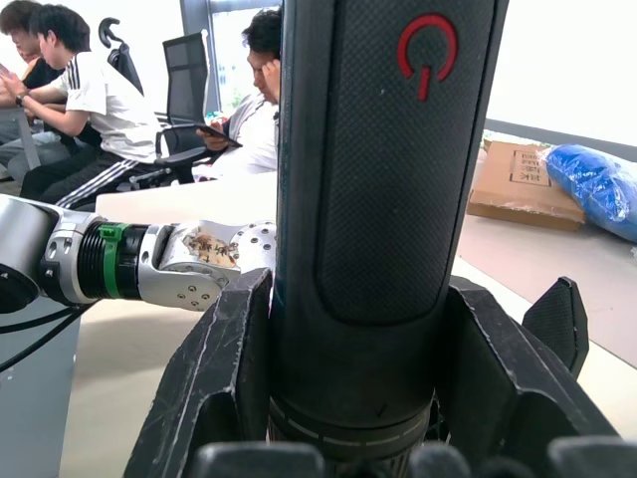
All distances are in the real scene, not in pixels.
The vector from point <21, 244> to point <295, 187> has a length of 255 mm.
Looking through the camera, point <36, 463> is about 246 mm away.
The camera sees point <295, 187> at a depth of 64 mm.
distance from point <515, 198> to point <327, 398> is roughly 518 mm
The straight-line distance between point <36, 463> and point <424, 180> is 315 mm.
